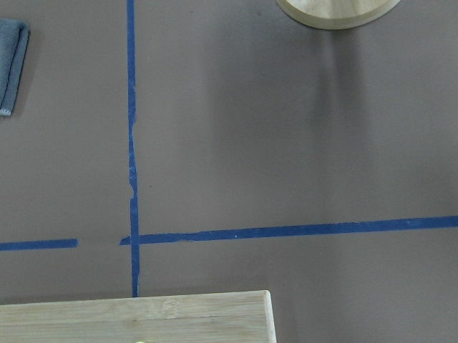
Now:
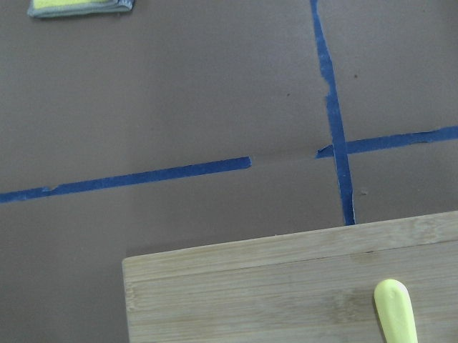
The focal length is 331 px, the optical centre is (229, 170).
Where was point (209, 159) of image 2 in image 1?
[51, 238]
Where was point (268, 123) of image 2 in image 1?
[91, 215]
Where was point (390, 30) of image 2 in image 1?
[176, 154]
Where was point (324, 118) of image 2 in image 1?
[127, 215]
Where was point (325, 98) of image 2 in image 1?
[130, 200]
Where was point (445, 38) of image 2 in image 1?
[210, 165]
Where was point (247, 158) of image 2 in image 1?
[76, 239]
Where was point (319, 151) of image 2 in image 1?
[121, 240]
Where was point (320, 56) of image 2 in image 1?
[130, 167]
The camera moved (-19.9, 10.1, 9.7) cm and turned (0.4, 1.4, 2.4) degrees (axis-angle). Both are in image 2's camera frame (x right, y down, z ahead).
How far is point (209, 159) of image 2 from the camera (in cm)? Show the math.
Match in image 1: (51, 238)
Lens distortion: small
Corrected for the turn = (51, 238) rotated by (-0.4, -1.4, -2.4) degrees = (43, 249)
Disparity in x = 43 − 209 = -166 px
Pixels from centre = 43 − 229 = -186 px
Depth = (focal length × move right − pixels from centre × move ahead) / disparity = (331 × (-19.9) − (-186) × 9.7) / (-166) = (-6586.9 − (-1804.2)) / (-166) = -4782.7 / (-166) = 28.8 cm
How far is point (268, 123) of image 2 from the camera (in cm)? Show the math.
Match in image 1: (91, 215)
Lens distortion: small
Corrected for the turn = (91, 215) rotated by (-0.4, -1.4, -2.4) degrees = (83, 224)
Disparity in x = 83 − 268 = -185 px
Pixels from centre = 83 − 229 = -146 px
Depth = (focal length × move right − pixels from centre × move ahead) / disparity = (331 × (-19.9) − (-146) × 9.7) / (-185) = (-6586.9 − (-1416.2)) / (-185) = -5170.7 / (-185) = 27.9 cm
